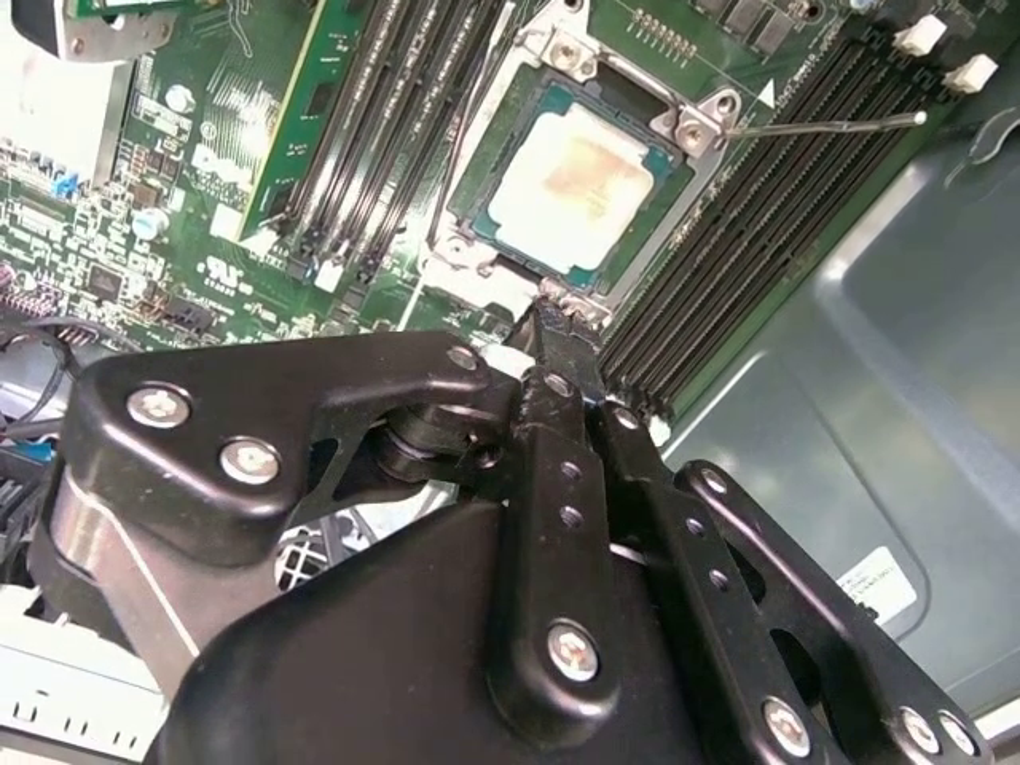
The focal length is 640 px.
The physical width of the cpu comes out to 0.044 metres.
The cpu has a depth from the camera of 0.201 metres.
The distance from the camera to the thin locking lever is 0.154 metres.
The 3D distance between the cpu at [580, 182] and the thin locking lever at [821, 125] comes to 0.071 metres.
